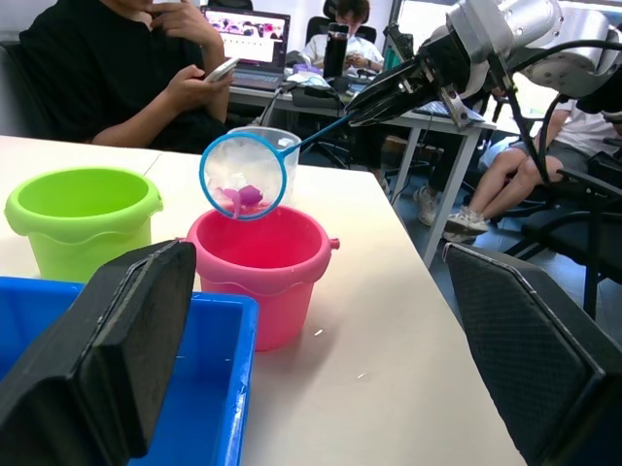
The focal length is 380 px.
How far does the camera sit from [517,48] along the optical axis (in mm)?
304

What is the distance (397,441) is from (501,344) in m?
0.20

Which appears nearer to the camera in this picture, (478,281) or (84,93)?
(478,281)

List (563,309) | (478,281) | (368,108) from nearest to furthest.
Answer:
(563,309) < (478,281) < (368,108)

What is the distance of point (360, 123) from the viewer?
13.29 inches

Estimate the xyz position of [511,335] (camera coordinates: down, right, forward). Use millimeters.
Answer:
(20, 38, 72)

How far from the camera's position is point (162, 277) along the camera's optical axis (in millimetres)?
75

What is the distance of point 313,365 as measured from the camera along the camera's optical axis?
29.5 cm

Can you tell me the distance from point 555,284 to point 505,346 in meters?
0.01

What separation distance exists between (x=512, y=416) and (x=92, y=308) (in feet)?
0.26

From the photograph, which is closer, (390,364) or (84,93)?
(390,364)

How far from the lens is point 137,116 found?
842 mm

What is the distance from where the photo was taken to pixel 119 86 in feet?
2.77

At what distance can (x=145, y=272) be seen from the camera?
7.1 centimetres

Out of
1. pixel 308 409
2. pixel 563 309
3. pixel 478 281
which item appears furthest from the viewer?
pixel 308 409

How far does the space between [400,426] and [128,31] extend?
951 millimetres

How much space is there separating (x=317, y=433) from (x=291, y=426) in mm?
17

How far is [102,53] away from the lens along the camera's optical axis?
0.82 meters

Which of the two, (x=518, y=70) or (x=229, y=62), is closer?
(x=518, y=70)

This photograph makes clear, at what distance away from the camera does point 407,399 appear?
0.28 meters

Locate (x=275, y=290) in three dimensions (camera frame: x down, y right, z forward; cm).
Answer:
(3.9, -2.3, 25.1)

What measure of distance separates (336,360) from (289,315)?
60mm

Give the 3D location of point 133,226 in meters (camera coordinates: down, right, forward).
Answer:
(-0.004, -0.139, 0.298)
